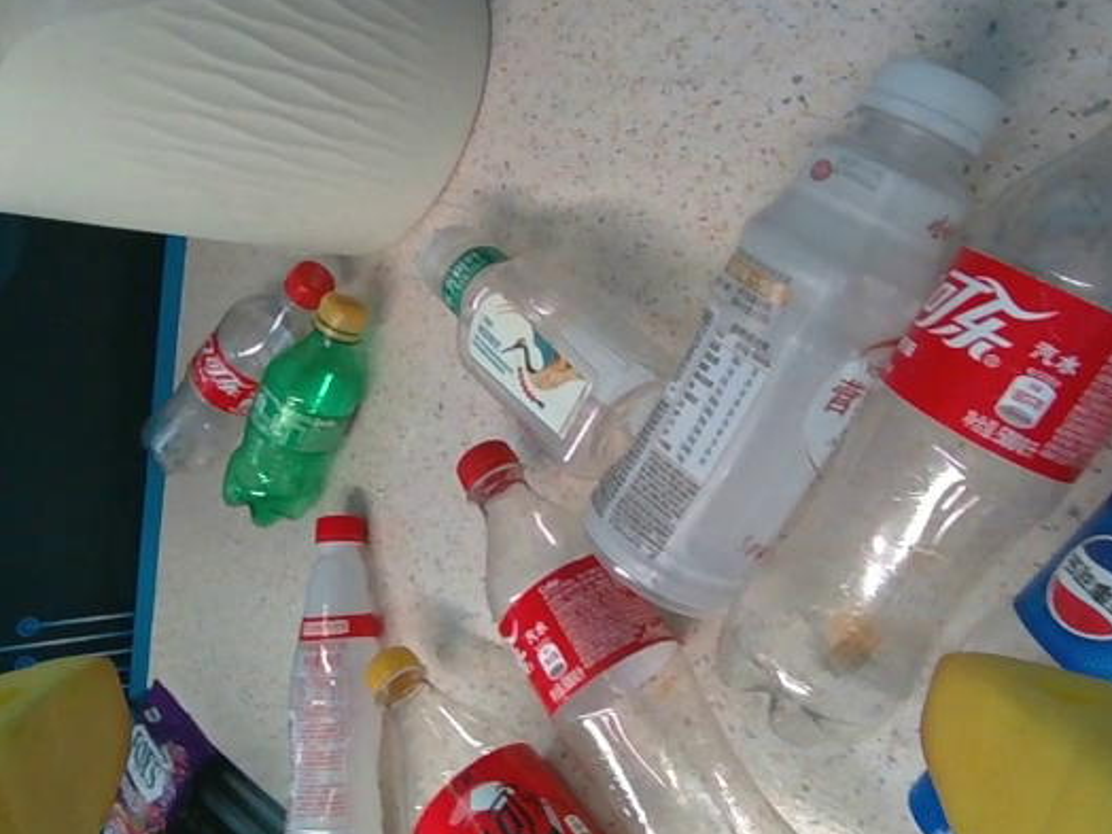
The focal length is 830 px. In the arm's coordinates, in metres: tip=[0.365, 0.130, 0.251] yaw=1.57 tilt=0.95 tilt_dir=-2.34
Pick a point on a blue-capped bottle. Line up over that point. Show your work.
Blue-capped bottle: pixel (1098, 614)
Where the gripper would land: (1018, 581)
Offset right in the image ≈ 0.020 m
Offset up in the image ≈ -0.006 m
Image right, in the arm's axes = (cos(yaw), sin(yaw)) = (cos(1.57), sin(1.57)) = (0.001, 1.000)
Image up, in the arm's axes = (-sin(yaw), cos(yaw)) = (-1.000, 0.001)
Move = offset right * image right + offset up * image up = 0.020 * (0.001, 1.000) + (-0.006) * (-1.000, 0.001) = (0.006, 0.020) m
New position = tip + move = (0.365, 0.130) + (0.006, 0.020) = (0.371, 0.150) m
Distance to move = sqrt(0.006^2 + 0.020^2) = 0.021 m
Lined up before the move (within 0.02 m)? 0.021 >= 0.02, so no
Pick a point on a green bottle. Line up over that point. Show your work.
Green bottle: pixel (310, 391)
Where the gripper would land: (1018, 581)
Offset right in the image ≈ -0.378 m
Offset up in the image ≈ 0.095 m
Image right, in the arm's axes = (cos(yaw), sin(yaw)) = (cos(1.57), sin(1.57)) = (0.001, 1.000)
Image up, in the arm's axes = (-sin(yaw), cos(yaw)) = (-1.000, 0.001)
Move = offset right * image right + offset up * image up = -0.378 * (0.001, 1.000) + 0.095 * (-1.000, 0.001) = (-0.095, -0.378) m
New position = tip + move = (0.365, 0.130) + (-0.095, -0.378) = (0.270, -0.248) m
Distance to move = sqrt((-0.095)^2 + (-0.378)^2) = 0.390 m
Lined up before the move (within 0.02 m)? 0.390 >= 0.02, so no
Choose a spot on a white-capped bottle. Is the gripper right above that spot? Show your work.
White-capped bottle: pixel (830, 274)
Where the gripper would land: (1018, 581)
Offset right in the image ≈ -0.039 m
Offset up in the image ≈ 0.093 m
Image right, in the arm's axes = (cos(yaw), sin(yaw)) = (cos(1.57), sin(1.57)) = (0.001, 1.000)
Image up, in the arm's axes = (-sin(yaw), cos(yaw)) = (-1.000, 0.001)
Move = offset right * image right + offset up * image up = -0.039 * (0.001, 1.000) + 0.093 * (-1.000, 0.001) = (-0.093, -0.039) m
New position = tip + move = (0.365, 0.130) + (-0.093, -0.039) = (0.272, 0.091) m
Distance to move = sqrt((-0.093)^2 + (-0.039)^2) = 0.101 m
Lined up (within 0.02 m)? 0.101 >= 0.02, so no
